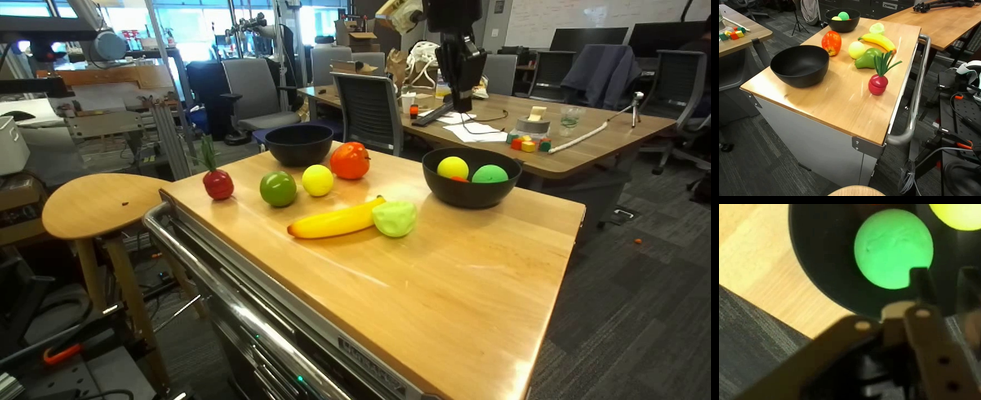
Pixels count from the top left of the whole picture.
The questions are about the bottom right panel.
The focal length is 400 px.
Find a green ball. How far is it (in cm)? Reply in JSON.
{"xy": [892, 248], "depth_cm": 27.3}
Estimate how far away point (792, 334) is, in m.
1.63
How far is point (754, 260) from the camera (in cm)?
34.4
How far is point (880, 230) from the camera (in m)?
0.28
